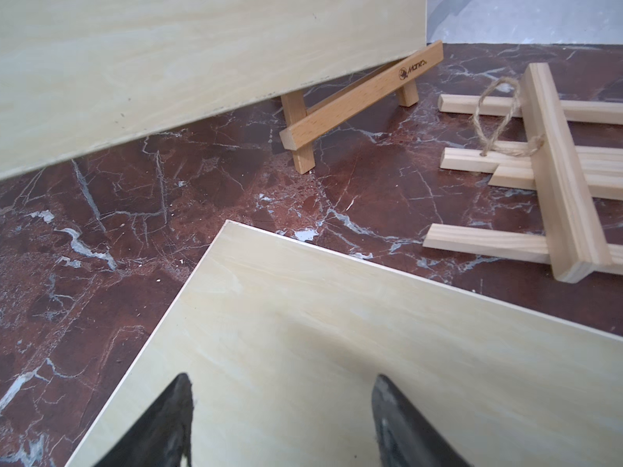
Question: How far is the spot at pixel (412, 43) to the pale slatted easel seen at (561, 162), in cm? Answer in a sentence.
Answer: I'd say 16.6 centimeters.

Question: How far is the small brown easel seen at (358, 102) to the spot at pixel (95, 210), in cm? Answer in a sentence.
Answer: I'd say 32.5 centimeters.

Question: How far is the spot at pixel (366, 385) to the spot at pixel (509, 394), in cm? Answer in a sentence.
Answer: I'd say 7.5 centimeters.

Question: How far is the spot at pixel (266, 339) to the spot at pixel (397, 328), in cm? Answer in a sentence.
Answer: I'd say 9.0 centimeters.

